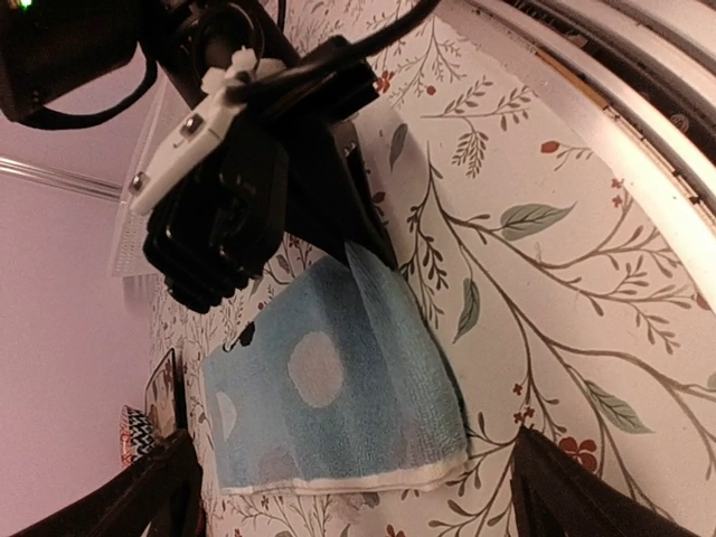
the light blue towel at pixel (x=337, y=402) left or right of hand = left
the light blue towel at pixel (x=337, y=402) distance from lens (centimetres) = 20
